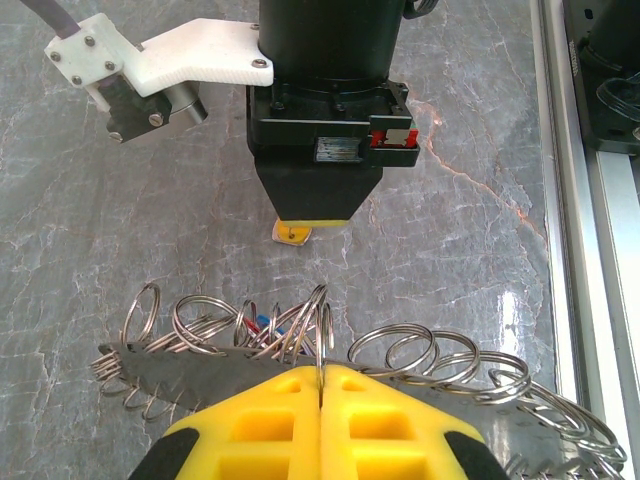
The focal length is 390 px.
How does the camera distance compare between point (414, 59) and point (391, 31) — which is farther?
point (414, 59)

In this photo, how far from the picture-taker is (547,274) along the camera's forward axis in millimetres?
236

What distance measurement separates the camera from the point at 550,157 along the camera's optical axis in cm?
28.1

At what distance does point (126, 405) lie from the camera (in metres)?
0.207

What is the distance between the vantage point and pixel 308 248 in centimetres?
25.2

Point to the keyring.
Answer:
[420,352]

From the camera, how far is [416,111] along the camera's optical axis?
1.013 feet

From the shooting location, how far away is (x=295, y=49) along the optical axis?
5.57 inches

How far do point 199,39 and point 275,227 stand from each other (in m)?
0.126

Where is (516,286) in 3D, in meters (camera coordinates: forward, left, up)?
(0.233, -0.120, -0.027)

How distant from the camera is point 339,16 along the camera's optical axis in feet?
0.429

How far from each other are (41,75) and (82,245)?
0.201 m

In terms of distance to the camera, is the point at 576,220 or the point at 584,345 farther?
the point at 576,220

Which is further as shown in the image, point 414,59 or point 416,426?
point 414,59

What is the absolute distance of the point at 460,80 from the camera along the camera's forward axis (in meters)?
0.325

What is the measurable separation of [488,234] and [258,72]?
0.179 meters

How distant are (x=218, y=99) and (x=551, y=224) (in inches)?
10.51

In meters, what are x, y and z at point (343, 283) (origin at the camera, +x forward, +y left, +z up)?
(0.239, -0.017, -0.026)
